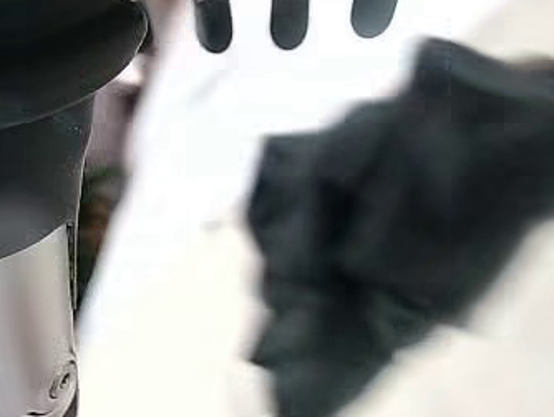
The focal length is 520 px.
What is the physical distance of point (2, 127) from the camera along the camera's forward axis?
2.24 inches

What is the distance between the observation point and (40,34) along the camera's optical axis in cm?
5.6

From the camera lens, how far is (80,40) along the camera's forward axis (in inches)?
2.34

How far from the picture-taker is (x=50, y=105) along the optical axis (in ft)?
0.194

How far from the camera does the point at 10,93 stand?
0.054 metres

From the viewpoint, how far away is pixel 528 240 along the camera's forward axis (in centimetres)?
29.0

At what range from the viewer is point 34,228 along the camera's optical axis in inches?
2.89

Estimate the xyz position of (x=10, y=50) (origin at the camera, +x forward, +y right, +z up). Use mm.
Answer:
(54, -29, 17)

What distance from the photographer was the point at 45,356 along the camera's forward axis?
0.090 metres

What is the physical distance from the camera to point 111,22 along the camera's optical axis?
0.063 m
